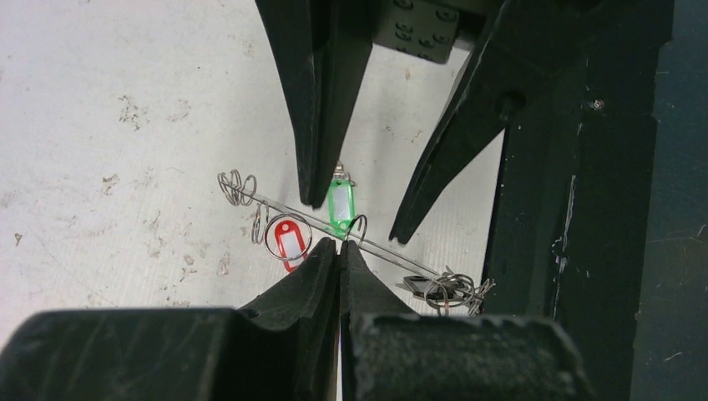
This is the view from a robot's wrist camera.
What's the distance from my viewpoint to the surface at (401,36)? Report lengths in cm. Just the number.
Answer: 14.0
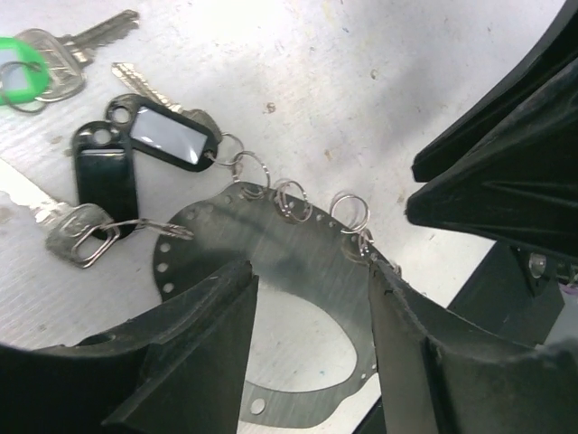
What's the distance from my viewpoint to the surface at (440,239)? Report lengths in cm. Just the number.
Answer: 28.1
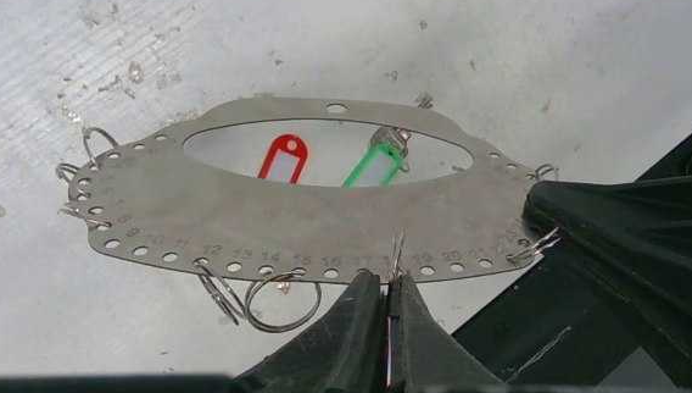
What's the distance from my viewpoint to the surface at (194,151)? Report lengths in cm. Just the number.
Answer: 31.2
